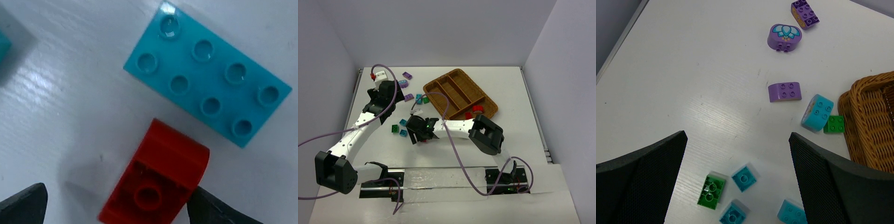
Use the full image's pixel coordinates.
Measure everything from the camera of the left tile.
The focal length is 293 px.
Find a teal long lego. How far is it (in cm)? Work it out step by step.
Position in the image: (208, 72)
Edge pixels: (143, 33), (267, 120)
Span in the image = sqrt((267 - 143)^2 + (120 - 33)^2) = 151 px
Physical span ≈ 6.1 cm
Depth = focal length * physical span / span in the image = 293 * 6.1 / 151 = 11.8 cm
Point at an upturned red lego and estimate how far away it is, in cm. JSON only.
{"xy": [155, 184], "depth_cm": 13.7}
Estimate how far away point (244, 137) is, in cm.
12.0
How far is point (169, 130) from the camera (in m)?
0.14
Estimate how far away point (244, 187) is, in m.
0.15
